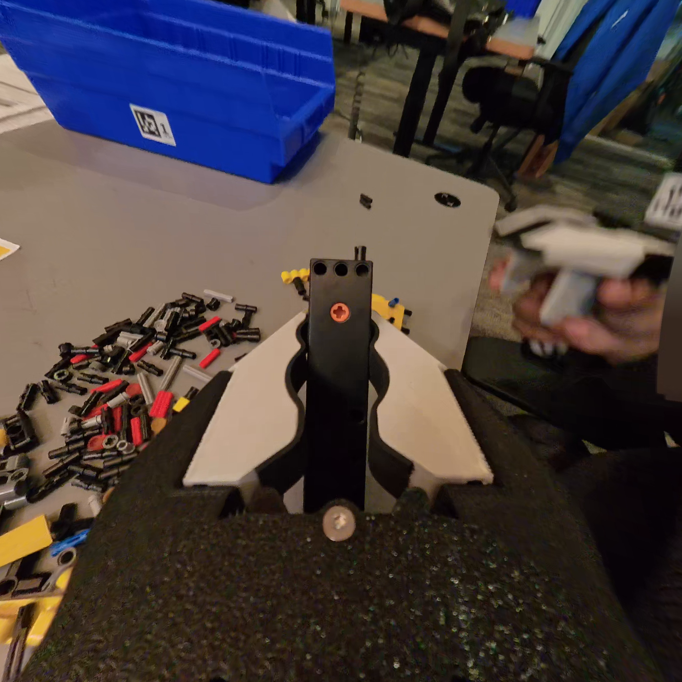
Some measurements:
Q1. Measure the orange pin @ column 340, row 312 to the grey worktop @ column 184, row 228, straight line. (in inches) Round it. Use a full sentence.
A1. The real-world distance between the orange pin @ column 340, row 312 and the grey worktop @ column 184, row 228 is approximately 9 in.

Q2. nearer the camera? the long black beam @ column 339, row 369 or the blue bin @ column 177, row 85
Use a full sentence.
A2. Between the blue bin @ column 177, row 85 and the long black beam @ column 339, row 369, the nearer to the camera turns out to be the long black beam.

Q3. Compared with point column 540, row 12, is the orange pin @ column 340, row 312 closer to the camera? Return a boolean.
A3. true

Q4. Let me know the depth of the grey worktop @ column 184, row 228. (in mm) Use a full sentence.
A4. The grey worktop @ column 184, row 228 is at a depth of 269 mm.

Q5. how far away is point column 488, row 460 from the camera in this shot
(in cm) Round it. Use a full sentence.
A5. From the viewpoint of this photo, point column 488, row 460 is 7 cm away.

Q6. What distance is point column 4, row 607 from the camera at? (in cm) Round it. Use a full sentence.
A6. The distance between the lens and point column 4, row 607 is 12 cm.

